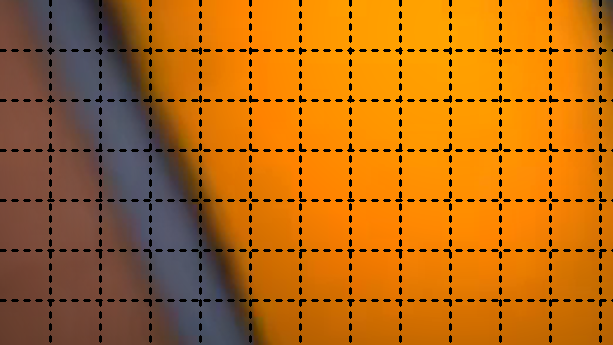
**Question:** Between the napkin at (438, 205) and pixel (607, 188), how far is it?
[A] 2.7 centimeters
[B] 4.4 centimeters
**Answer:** B

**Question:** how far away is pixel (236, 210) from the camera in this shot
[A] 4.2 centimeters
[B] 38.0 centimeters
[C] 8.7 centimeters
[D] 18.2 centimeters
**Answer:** D

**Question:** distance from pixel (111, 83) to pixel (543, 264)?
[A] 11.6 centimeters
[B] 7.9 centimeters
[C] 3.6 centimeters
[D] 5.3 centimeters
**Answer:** A

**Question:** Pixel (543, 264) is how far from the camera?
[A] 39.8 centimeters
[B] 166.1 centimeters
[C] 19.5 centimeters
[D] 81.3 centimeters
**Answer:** C

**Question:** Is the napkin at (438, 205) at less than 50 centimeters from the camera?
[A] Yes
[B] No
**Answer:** A

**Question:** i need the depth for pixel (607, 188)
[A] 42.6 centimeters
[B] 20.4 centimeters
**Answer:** B

